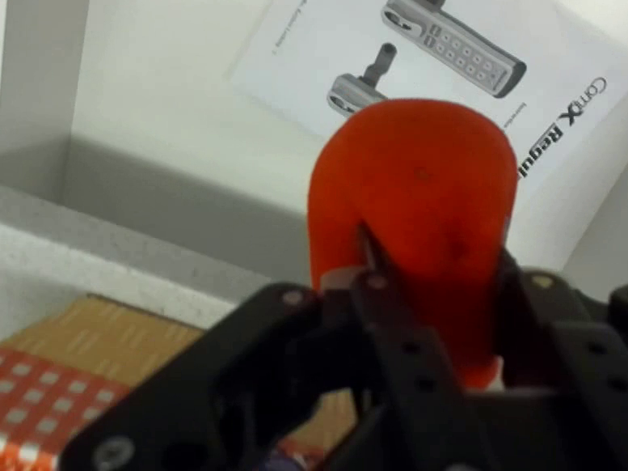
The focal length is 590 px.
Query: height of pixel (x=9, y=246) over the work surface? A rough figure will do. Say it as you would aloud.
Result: zero centimetres
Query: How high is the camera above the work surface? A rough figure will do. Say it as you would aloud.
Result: twenty-two centimetres
